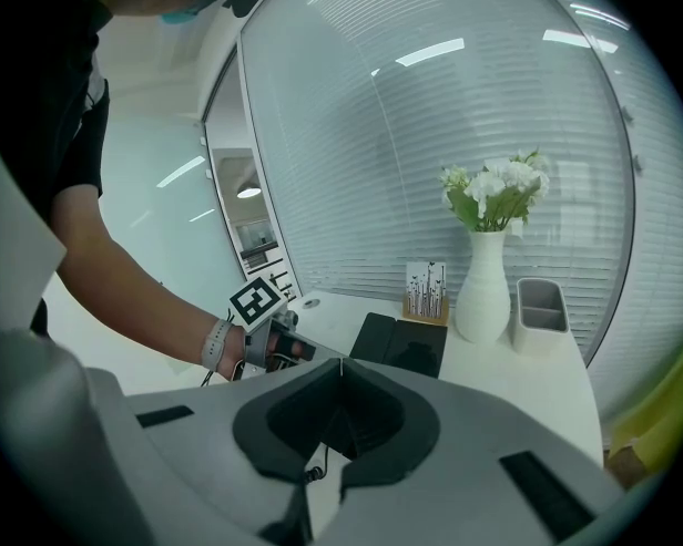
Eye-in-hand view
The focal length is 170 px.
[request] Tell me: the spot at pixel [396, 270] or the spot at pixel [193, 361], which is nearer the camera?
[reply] Pretty sure it's the spot at pixel [193, 361].
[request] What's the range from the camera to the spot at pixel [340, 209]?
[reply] About 49.2 cm.
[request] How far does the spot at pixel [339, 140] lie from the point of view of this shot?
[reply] 39.7 cm from the camera.
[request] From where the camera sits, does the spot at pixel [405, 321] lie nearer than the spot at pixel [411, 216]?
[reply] Yes.
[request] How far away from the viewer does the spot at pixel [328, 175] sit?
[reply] 46.7 cm from the camera.
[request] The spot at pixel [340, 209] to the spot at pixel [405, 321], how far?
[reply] I'd say 38.5 cm.
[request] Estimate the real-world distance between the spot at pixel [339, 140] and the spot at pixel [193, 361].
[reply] Around 58.0 cm.
